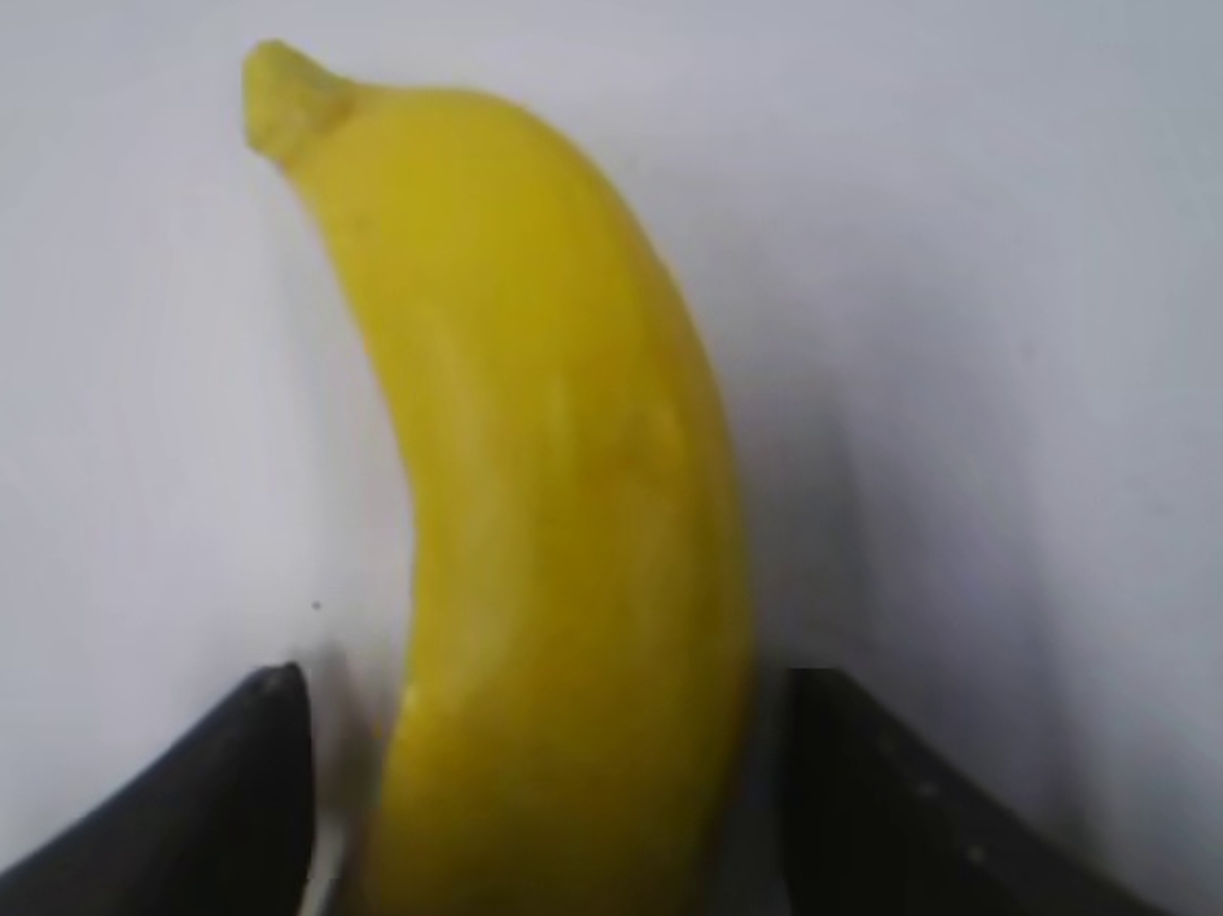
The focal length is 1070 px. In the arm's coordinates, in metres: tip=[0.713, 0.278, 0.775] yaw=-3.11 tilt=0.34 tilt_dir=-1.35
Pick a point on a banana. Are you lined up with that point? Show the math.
Banana: pixel (557, 559)
Spot straight below the gripper: (548, 752)
Offset right in the picture ~ 0.002 m
Offset up in the picture ~ 0.025 m
Picture right, in the arm's axes = (cos(yaw), sin(yaw)) = (cos(-3.11), sin(-3.11)) = (-1.000, -0.032)
Picture up, in the arm's axes = (-sin(yaw), cos(yaw)) = (0.032, -1.000)
Move = offset right * picture right + offset up * picture up = 0.002 * (-1.000, -0.032) + 0.025 * (0.032, -1.000) = (-0.001, -0.025) m
Target = tip + move = (0.713, 0.278) + (-0.001, -0.025) = (0.712, 0.253) m
Distance to move = sqrt((-0.001)**2 + (-0.025)**2) = 0.025 m
Lined up (within 0.02 m)? 0.025 >= 0.02, so no
